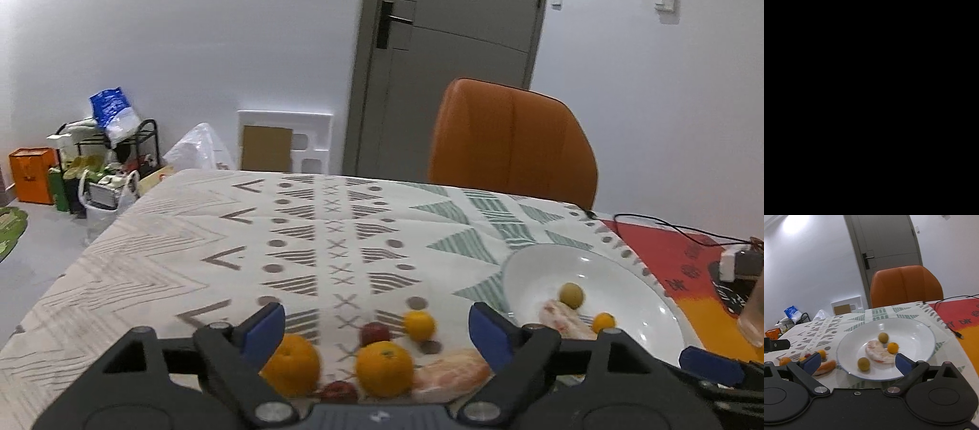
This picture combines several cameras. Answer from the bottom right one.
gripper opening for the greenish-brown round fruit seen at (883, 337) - 2.6 cm
